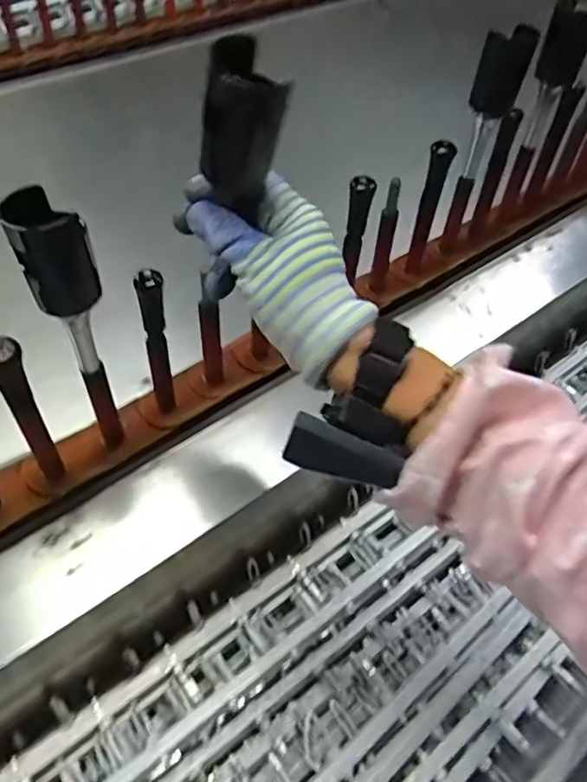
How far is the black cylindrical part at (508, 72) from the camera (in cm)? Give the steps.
Endpoints: (518, 25), (487, 119)
Real size ≈ 8.9 cm
Size in the image = √((518 - 487)² + (119 - 25)²) = 99 px
Focal length ≈ 620 px
Distance from the camera = focal length · real size / size in the image = 620 · 8.9 / 99 = 55.7 cm
